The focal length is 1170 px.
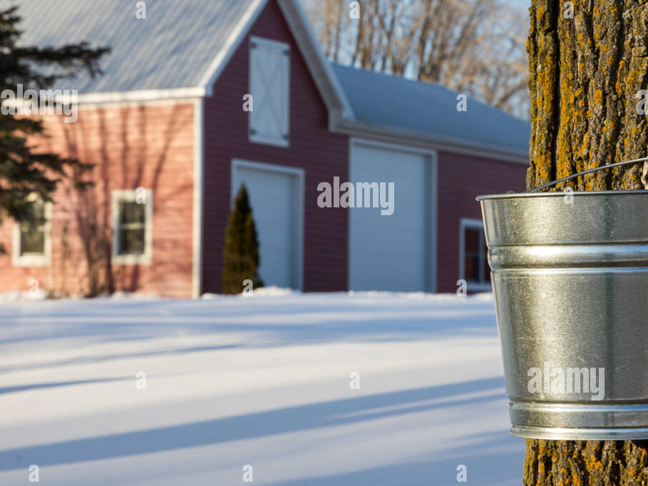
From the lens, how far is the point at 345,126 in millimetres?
21099

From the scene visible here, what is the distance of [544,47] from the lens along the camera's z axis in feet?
9.96

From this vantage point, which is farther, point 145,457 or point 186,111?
point 186,111

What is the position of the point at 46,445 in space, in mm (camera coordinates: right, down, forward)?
(-1437, 1051, 6140)

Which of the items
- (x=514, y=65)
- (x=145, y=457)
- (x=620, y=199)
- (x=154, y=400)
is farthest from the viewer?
(x=514, y=65)

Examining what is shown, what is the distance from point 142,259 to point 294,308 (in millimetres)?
5367

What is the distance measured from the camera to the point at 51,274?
19.6 m

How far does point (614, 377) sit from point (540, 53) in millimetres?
966

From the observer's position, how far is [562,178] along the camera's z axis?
268 cm

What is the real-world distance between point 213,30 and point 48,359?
1059 cm

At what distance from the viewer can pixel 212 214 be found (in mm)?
18629

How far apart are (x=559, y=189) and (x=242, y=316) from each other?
10.1m

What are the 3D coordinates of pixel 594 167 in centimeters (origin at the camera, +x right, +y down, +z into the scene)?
(68, -19, 294)

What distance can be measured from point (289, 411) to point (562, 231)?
4.70m

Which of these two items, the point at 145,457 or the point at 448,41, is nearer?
the point at 145,457

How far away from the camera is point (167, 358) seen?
31.3ft

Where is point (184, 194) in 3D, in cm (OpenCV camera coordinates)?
(-220, -77, 1867)

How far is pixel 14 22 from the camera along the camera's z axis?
51.2 feet

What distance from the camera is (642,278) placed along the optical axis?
2468mm

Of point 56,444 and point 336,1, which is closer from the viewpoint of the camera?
point 56,444

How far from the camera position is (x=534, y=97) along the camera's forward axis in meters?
3.05

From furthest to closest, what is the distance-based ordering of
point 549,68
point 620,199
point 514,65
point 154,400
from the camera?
point 514,65 > point 154,400 > point 549,68 > point 620,199

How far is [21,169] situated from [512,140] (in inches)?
514
